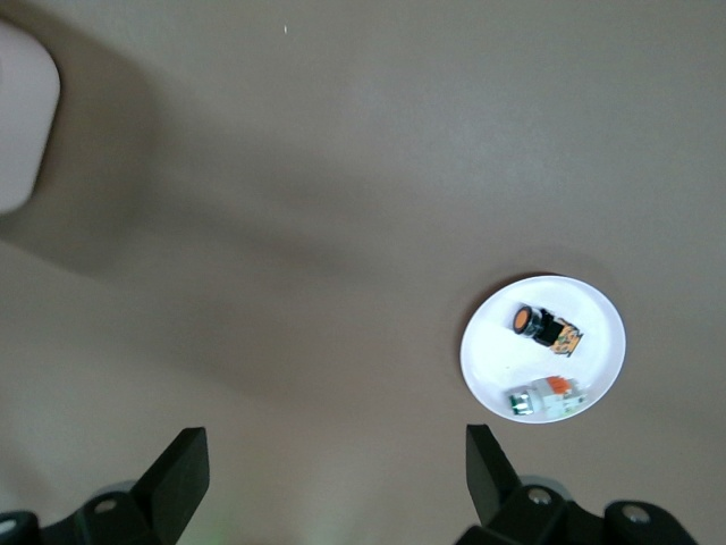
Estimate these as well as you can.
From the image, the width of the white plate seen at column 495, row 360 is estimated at 186 mm.
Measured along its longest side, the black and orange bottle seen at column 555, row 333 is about 72 mm.
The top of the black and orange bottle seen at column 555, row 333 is 32 mm above the table.
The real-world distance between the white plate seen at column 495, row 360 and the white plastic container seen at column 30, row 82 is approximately 564 mm.
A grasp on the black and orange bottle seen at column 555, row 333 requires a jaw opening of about 34 mm.
